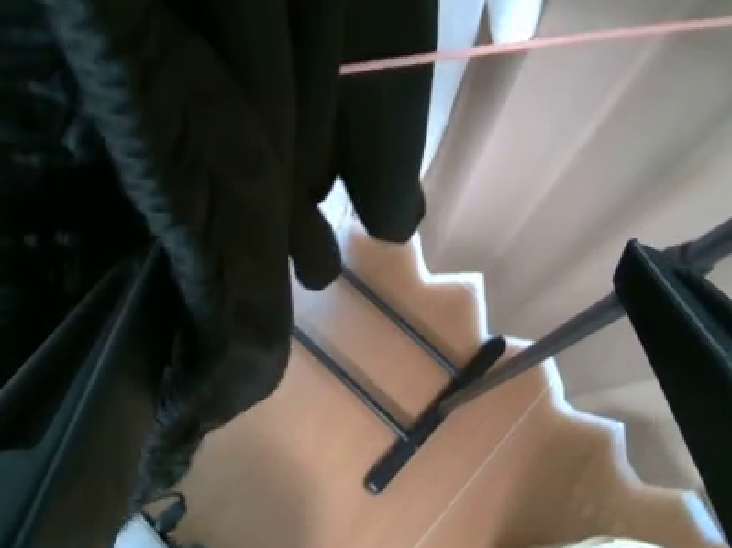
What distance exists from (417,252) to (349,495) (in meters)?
0.532

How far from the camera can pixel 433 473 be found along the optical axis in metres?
1.163

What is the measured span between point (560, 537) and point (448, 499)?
231 mm

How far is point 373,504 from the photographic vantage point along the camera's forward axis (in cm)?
113.1

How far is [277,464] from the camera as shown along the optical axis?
114.0 cm

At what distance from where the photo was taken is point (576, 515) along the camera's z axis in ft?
3.820

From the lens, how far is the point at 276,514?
1110mm

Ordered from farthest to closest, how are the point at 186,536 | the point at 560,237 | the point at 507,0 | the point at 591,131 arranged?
1. the point at 186,536
2. the point at 560,237
3. the point at 591,131
4. the point at 507,0

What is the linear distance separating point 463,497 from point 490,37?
0.865 metres

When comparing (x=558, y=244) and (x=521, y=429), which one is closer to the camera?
(x=558, y=244)

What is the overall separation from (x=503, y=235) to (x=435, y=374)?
34.1 cm

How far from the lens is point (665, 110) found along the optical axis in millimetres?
613

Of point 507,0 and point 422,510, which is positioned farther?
point 422,510

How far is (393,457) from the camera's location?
1.132 m

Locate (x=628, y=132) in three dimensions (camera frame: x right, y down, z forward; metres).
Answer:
(0.294, -0.158, 0.673)

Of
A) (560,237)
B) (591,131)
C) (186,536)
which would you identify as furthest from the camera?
(186,536)

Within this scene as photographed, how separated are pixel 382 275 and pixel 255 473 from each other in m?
0.482

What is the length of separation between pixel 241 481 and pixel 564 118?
854mm

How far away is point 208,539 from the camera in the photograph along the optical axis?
3.554 ft

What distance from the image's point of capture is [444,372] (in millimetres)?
1235

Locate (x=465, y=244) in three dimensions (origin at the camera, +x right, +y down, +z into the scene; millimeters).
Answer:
(185, -53, 1112)

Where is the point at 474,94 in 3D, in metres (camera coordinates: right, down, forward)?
(0.133, -0.218, 0.735)
